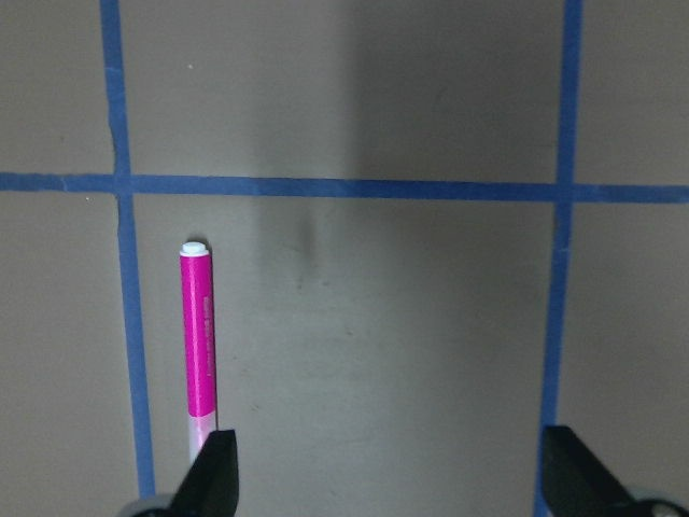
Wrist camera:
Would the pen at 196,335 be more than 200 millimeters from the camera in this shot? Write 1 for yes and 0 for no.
1
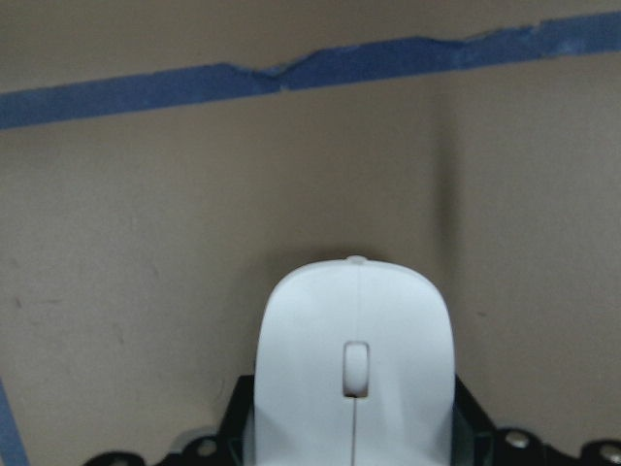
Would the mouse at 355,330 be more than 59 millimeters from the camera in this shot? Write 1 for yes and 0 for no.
1
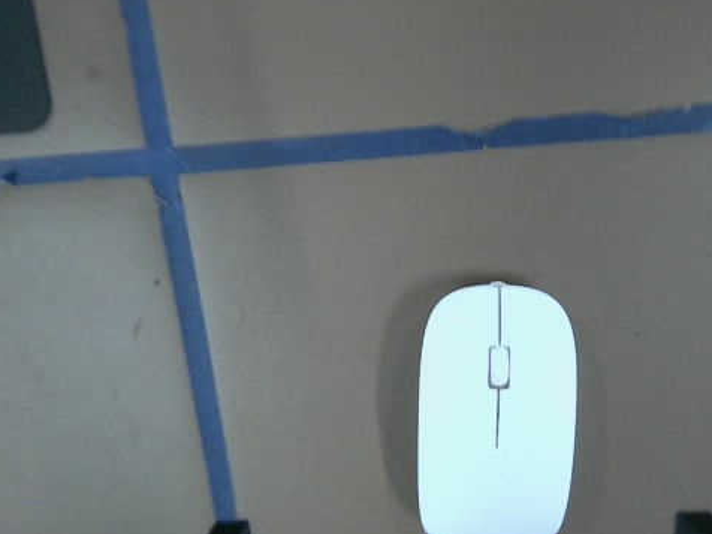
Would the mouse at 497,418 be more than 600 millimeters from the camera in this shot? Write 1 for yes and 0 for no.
0
